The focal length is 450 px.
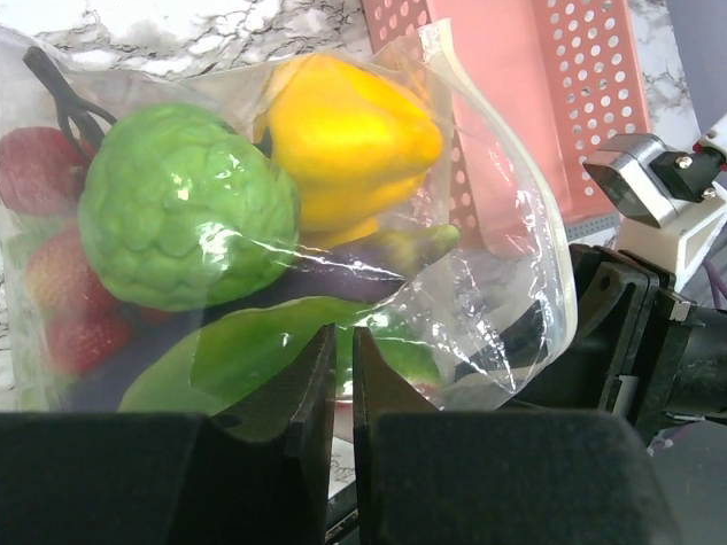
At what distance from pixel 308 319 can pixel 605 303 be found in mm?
136

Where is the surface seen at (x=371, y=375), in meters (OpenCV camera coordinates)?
(0.002, 0.022, 0.098)

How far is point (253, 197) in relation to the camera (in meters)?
0.138

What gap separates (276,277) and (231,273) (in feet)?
0.051

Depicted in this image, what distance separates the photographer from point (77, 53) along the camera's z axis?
0.260 m

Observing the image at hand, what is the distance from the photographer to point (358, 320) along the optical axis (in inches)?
6.15

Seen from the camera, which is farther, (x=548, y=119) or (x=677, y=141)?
(x=677, y=141)

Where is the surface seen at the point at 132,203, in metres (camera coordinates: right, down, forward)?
(-0.068, -0.020, 0.131)

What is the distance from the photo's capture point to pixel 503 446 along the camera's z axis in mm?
31

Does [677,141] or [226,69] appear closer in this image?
[226,69]

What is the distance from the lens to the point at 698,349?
209 millimetres

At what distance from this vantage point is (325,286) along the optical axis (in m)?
0.156

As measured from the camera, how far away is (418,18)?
0.950 feet

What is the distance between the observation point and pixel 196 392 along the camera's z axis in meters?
0.137

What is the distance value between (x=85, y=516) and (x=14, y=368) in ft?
0.868

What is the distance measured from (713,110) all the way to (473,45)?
39.7 centimetres

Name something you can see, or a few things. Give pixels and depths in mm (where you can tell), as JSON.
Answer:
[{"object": "green knobbly fruit", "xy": [184, 204], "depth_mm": 133}, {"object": "purple aubergine", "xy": [362, 267], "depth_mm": 158}, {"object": "yellow pepper", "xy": [345, 140]}]

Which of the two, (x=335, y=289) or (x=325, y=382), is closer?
(x=325, y=382)
